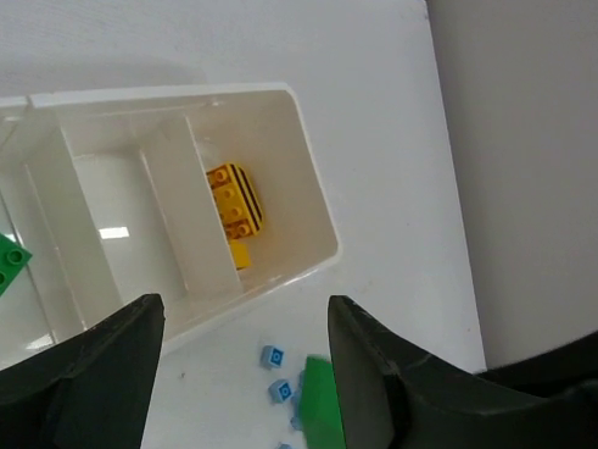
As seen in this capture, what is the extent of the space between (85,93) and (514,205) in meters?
0.69

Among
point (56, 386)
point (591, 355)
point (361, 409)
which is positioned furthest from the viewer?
point (591, 355)

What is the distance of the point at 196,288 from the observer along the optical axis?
35.8cm

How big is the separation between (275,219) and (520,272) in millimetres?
521

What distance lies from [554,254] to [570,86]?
0.24m

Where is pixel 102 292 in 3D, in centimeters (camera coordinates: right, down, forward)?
(-11.5, 4.0, 27.0)

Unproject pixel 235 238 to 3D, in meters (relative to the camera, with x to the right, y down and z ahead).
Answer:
(-0.054, 0.012, 0.400)

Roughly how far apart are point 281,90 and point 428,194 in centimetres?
40.4

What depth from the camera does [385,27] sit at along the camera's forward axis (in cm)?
70.5

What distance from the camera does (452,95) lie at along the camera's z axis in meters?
0.83

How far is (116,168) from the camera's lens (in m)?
0.34

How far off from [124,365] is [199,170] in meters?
0.23

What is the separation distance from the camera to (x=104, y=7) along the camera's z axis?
367mm

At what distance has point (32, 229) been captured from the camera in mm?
291

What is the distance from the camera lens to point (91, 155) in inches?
12.99

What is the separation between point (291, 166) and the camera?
0.38 metres

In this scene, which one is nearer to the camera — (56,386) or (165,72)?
(56,386)

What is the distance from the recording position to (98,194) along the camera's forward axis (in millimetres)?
328

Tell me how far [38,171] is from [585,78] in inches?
28.73

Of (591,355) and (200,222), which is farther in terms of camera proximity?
(200,222)

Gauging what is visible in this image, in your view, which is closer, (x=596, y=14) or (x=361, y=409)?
(x=361, y=409)

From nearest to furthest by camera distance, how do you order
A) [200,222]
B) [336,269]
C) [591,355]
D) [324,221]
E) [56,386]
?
[56,386] < [591,355] < [200,222] < [324,221] < [336,269]

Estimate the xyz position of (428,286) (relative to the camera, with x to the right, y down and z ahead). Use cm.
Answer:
(17.5, 8.5, 65.7)
